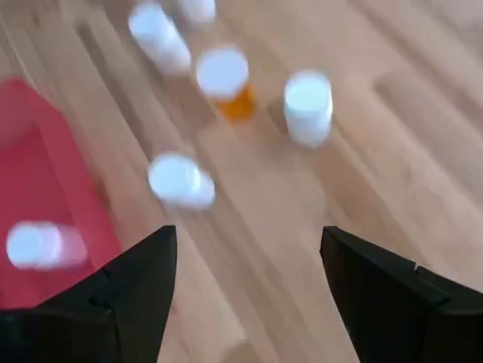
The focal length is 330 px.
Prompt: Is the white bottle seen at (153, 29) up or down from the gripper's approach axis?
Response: up

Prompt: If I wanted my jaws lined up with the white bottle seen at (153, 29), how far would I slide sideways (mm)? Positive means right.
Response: -76

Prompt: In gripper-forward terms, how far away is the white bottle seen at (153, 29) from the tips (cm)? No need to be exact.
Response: 23

